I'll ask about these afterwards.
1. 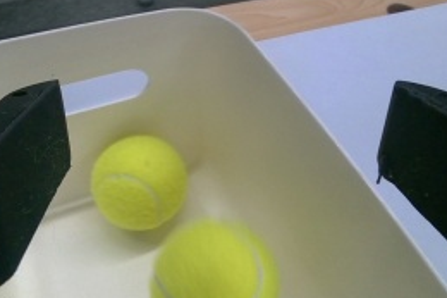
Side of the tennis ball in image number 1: left.
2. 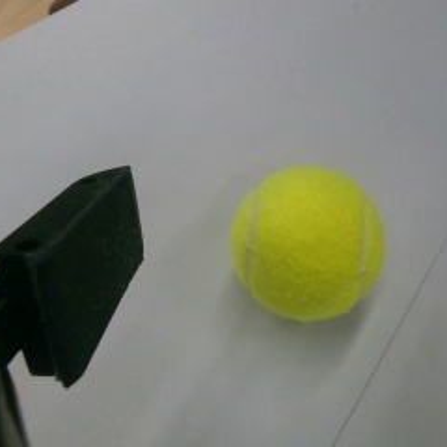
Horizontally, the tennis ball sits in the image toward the right.
